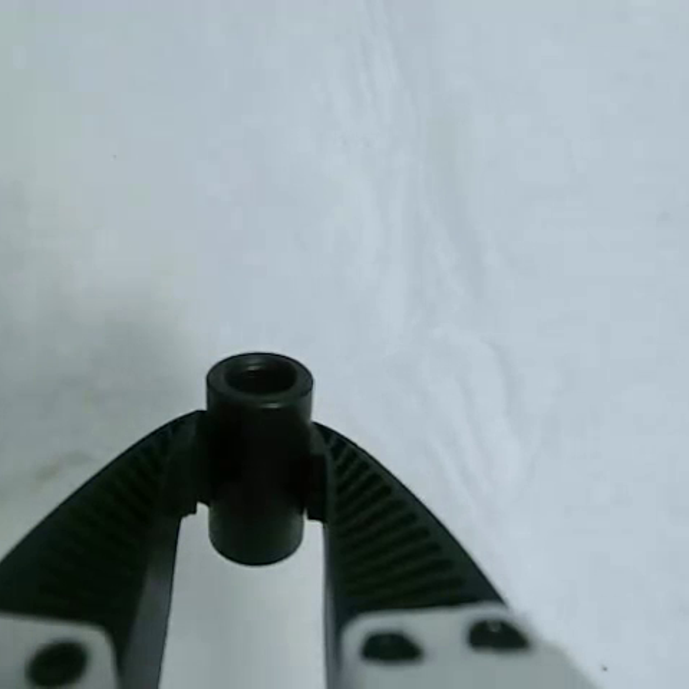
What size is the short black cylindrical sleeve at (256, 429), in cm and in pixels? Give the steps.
True size: about 4.4 cm
Opposite edges: (251, 564), (259, 353)
Size in pixels = sqrt((259 - 251)^2 + (564 - 353)^2) = 211 px
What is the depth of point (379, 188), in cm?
18.7
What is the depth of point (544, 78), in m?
0.185
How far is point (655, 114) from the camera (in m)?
0.182
